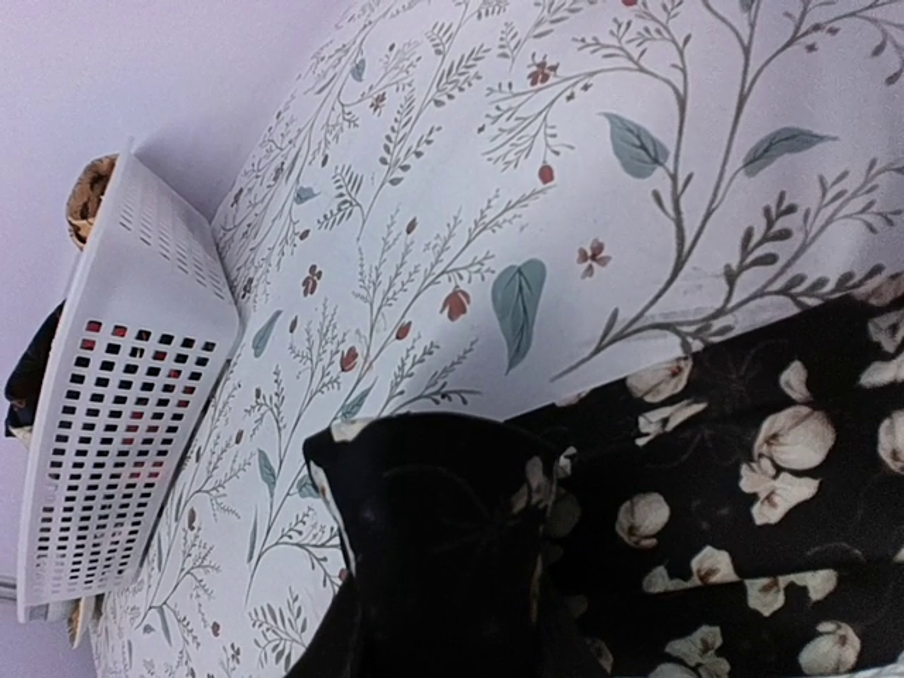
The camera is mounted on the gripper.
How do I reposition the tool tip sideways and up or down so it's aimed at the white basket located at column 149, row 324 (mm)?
150 millimeters to the left and 1 millimeter up should do it.
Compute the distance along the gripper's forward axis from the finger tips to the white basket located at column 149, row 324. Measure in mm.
About 127 millimeters, forward only.
